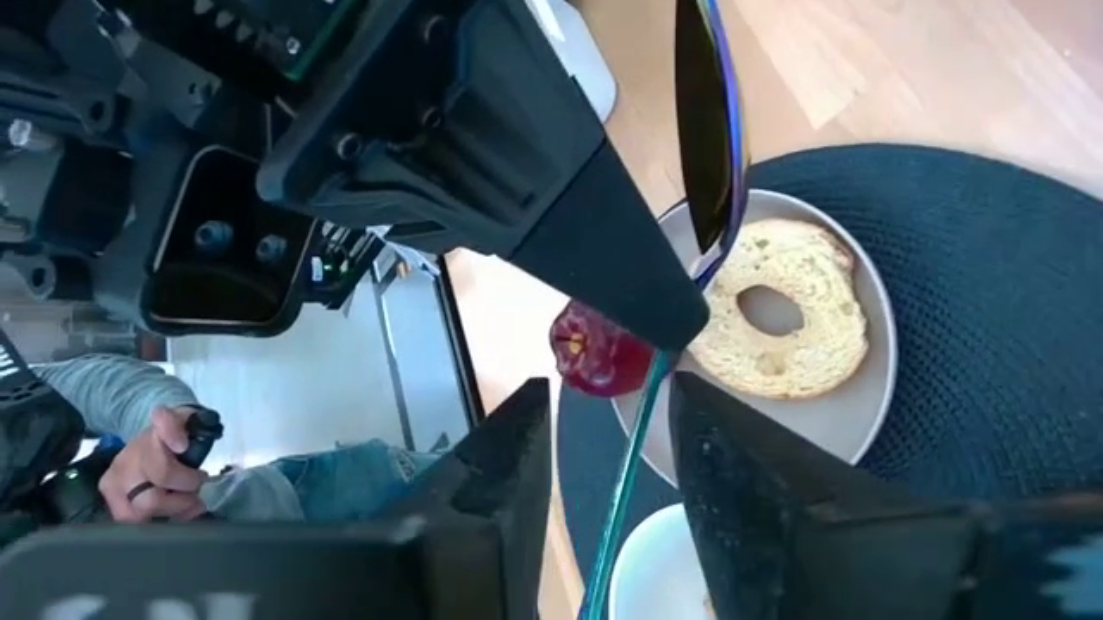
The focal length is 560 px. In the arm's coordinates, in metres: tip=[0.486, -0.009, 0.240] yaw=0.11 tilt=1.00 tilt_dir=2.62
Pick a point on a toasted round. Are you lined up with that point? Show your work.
Toasted round: pixel (786, 257)
Spot straight below the gripper: (970, 403)
Error right in the picture ~ -0.072 m
Error up in the picture ~ 0.079 m
Picture right, in the arm's axes = (cos(yaw), sin(yaw)) = (cos(0.11), sin(0.11)) = (0.994, 0.110)
Picture up, in the arm's axes = (-sin(yaw), cos(yaw)) = (-0.110, 0.994)
Move = error right * picture right + error up * picture up = -0.072 * (0.994, 0.110) + 0.079 * (-0.110, 0.994) = (-0.080, 0.071) m
Goal = tip + move = (0.486, -0.009) + (-0.080, 0.071) = (0.406, 0.062) m
Length of the move = sqrt((-0.080)**2 + 0.071**2) = 0.107 m
Lined up (within 0.02 m)? 0.107 >= 0.02, so no
